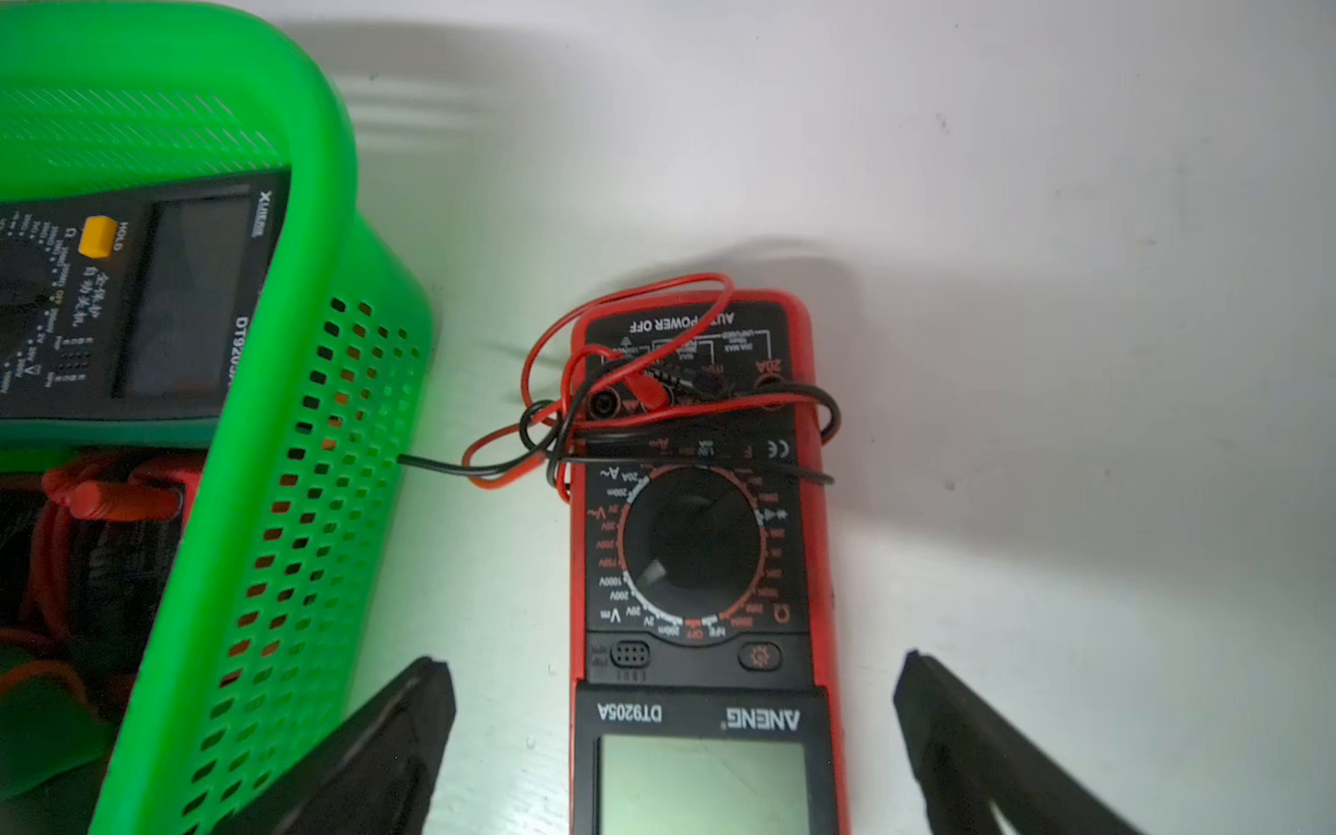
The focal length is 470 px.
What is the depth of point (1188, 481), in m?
0.162
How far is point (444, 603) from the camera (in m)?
0.192
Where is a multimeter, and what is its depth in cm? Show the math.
Pixel: (132, 273)
Edge pixels: (144, 188), (144, 421)
Size in pixels = 421 − 188 = 233 px
Physical size ≈ 7.5 cm
Depth = focal length × physical size / size in pixels = 470 × 7.5 / 233 = 15.1 cm
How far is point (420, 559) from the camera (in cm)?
19.7
